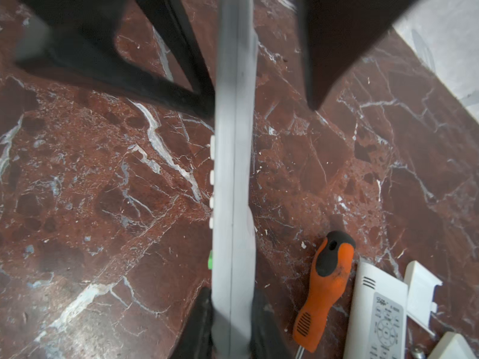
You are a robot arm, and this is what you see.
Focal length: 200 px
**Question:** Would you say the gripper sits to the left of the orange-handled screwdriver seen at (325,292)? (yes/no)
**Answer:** Yes.

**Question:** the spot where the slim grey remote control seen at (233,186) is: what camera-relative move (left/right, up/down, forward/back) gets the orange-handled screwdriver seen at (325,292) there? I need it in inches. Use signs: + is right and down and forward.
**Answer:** -3.3, -3.5, -4.2

